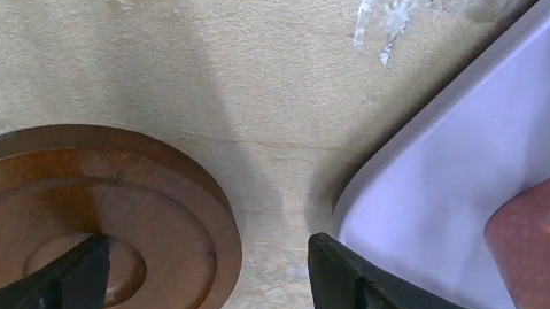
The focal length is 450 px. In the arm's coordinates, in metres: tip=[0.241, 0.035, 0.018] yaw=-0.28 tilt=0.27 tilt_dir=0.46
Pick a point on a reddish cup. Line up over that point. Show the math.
Reddish cup: at (536, 256)
Spot straight below the gripper: (207, 239)
Error right in the image ≈ 0.117 m
Error up in the image ≈ -0.012 m
Image right, in the arm's axes = (cos(yaw), sin(yaw)) = (cos(-0.28), sin(-0.28)) = (0.961, -0.276)
Image up, in the arm's axes = (-sin(yaw), cos(yaw)) = (0.276, 0.961)
Move = error right × image right + error up × image up = 0.117 × (0.961, -0.276) + (-0.012) × (0.276, 0.961) = (0.109, -0.044) m
Goal = tip + move = (0.241, 0.035) + (0.109, -0.044) = (0.350, -0.009) m
Length of the move = √(0.109² + (-0.044)²) = 0.118 m
Lined up before the move (within 0.02 m)? 0.118 ≥ 0.02, so no
